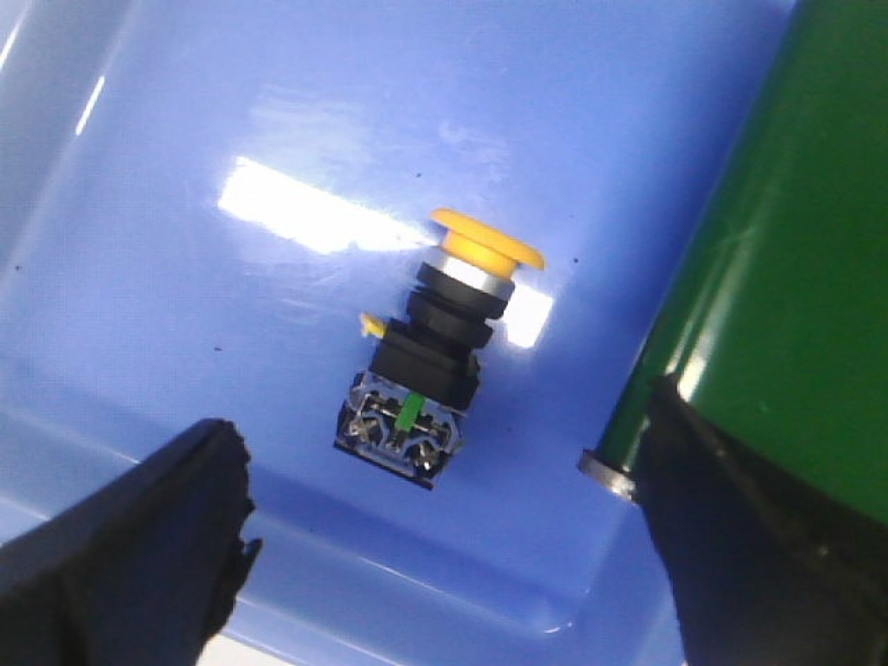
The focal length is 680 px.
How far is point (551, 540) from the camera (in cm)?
23.4
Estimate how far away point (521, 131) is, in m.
0.227
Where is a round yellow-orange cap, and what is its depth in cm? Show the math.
Location: (473, 242)
Edges: (474, 266), (493, 229)
Size in pixels = sqrt((493 - 474)^2 + (266 - 229)^2) = 42 px
Actual size: about 1.2 cm
Depth = focal length * actual size / size in pixels = 680 * 1.2 / 42 = 19.4 cm
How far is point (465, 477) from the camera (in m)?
0.231
